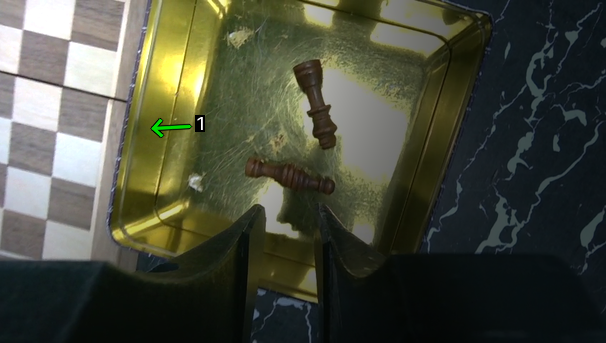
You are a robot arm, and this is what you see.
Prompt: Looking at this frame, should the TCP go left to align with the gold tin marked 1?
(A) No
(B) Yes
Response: B

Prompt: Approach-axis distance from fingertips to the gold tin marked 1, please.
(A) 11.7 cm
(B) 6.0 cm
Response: B

